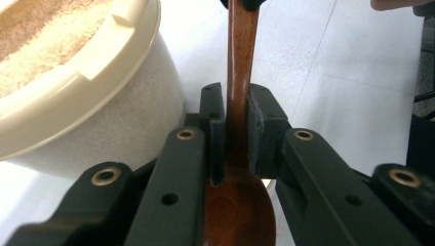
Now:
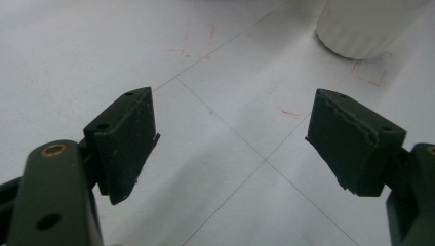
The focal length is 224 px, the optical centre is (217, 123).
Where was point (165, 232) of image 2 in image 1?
out of view
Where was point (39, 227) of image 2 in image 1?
on the gripper
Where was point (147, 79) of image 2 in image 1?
out of view
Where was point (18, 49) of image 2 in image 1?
out of view
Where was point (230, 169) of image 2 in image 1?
out of view
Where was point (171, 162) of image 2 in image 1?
out of view
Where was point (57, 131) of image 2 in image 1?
out of view
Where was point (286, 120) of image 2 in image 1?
out of view
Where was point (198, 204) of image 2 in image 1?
out of view
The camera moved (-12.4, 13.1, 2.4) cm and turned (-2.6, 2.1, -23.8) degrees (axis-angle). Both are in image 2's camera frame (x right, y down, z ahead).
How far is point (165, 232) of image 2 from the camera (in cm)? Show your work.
In image 1: out of view, so can't triangulate
Estimated depth ≈ 12.3 cm
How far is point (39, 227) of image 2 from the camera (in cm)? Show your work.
In image 1: it moves with the camera, so can't triangulate
Estimated depth ≈ 4.8 cm
